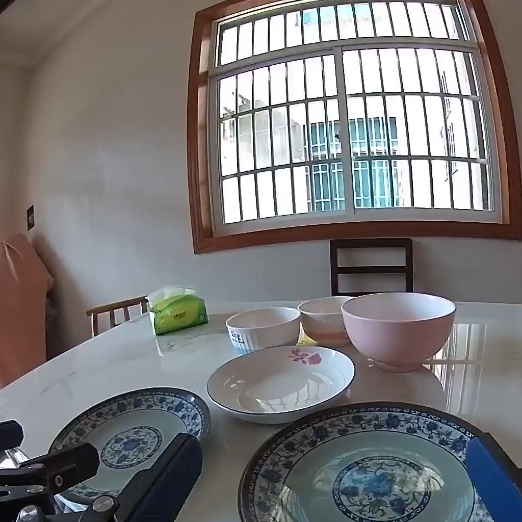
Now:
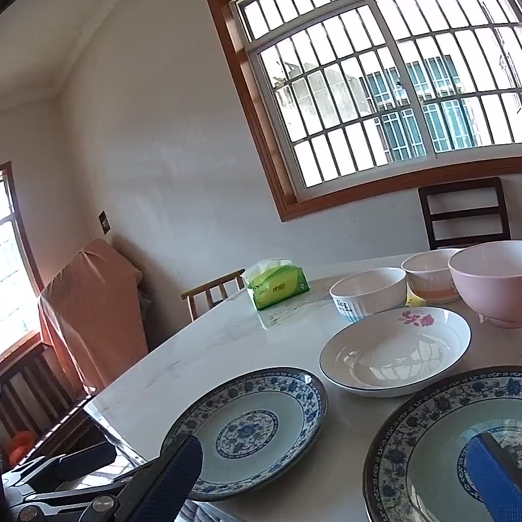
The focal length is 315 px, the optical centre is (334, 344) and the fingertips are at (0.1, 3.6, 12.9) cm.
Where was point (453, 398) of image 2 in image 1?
[332, 428]
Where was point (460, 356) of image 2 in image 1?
[341, 390]
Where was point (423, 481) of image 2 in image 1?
[298, 501]
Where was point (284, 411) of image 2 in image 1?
[169, 429]
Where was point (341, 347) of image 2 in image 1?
[230, 375]
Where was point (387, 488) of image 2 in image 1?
[262, 504]
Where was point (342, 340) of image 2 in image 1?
[231, 368]
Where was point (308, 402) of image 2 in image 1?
[192, 423]
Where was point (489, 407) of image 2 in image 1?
[367, 438]
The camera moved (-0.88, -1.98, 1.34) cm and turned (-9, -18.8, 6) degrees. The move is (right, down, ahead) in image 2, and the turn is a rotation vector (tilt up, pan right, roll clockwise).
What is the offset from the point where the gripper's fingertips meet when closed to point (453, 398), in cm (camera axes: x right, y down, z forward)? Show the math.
Match in image 1: (332, 428)
Lens distortion: too large to triangulate
Depth by eye ≈ 25.3 cm
Right of the camera ≈ 10.2 cm
Down from the camera ≈ 4.6 cm
From the fingertips = (right, down, depth) − fingertips = (10.2, 4.6, 25.3) − (0.1, 3.6, 12.9) = (10.1, 1.0, 12.4) cm
Between the fingers? no
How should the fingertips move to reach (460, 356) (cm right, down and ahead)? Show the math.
Match in image 1: (341, 390)
Lens distortion: small
Without the rotation = (341, 390) rotated by (9, 18.8, -6) degrees = (451, 334)
Shift in y = 334 − 356 = -22 px
Pixels from centre = 334 − 344 = -10 px
Depth = (focal length × move down − pixels from centre × move ahead) / shift = (315 × (-1.98) − (-10) × 1.34) / (-22) = (-623.7 − (-13.4)) / (-22) = -610.3 / (-22) = 27.7 cm
Right of the camera ≈ 11.8 cm
Down from the camera ≈ 1.1 cm
From the fingertips = (right, down, depth) − fingertips = (11.8, 1.1, 27.7) − (0.1, 3.6, 12.9) = (11.7, -2.5, 14.8) cm
Between the fingers? no
